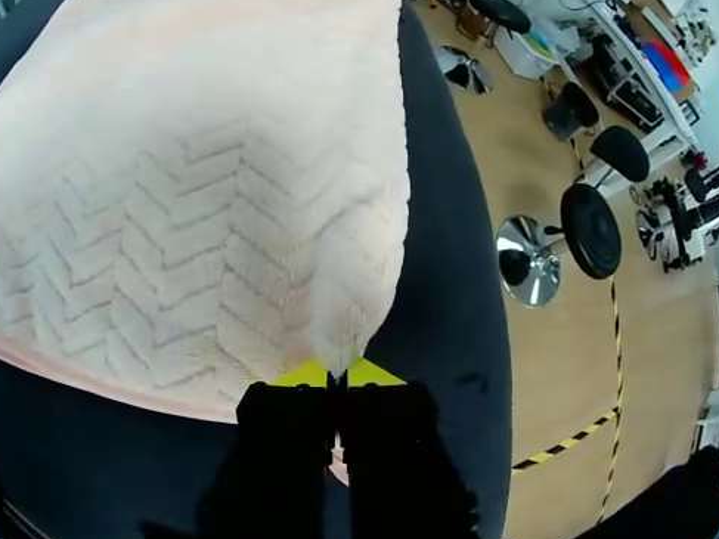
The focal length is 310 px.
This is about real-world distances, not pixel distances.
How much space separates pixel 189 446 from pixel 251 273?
85mm

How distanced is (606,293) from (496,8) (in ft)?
4.742

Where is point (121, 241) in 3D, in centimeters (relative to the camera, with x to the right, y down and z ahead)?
(-10.6, -1.1, 10.9)

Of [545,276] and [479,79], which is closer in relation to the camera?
[545,276]

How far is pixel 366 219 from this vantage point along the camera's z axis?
0.433 ft

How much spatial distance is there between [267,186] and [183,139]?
0.174 ft

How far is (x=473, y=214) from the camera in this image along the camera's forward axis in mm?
167

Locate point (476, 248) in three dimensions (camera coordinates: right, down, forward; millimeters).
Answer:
(64, -11, 162)

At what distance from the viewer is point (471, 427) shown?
0.138 m

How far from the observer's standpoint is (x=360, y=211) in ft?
0.431

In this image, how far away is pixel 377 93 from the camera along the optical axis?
150mm

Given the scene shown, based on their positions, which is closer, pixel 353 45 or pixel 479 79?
pixel 353 45

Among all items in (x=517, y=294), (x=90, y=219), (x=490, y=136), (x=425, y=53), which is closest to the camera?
(x=90, y=219)

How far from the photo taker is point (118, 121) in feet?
0.389

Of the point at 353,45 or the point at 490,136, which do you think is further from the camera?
the point at 490,136

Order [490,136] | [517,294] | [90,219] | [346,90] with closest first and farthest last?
1. [90,219]
2. [346,90]
3. [517,294]
4. [490,136]

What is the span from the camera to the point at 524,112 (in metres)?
1.390

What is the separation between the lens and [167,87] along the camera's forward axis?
12.8cm

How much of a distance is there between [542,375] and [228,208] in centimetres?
128.8

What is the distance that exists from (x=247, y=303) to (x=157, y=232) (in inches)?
2.05

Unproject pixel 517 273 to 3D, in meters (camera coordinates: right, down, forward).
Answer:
(0.615, 0.026, 1.101)

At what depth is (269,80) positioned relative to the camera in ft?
0.465

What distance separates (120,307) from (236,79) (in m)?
0.132
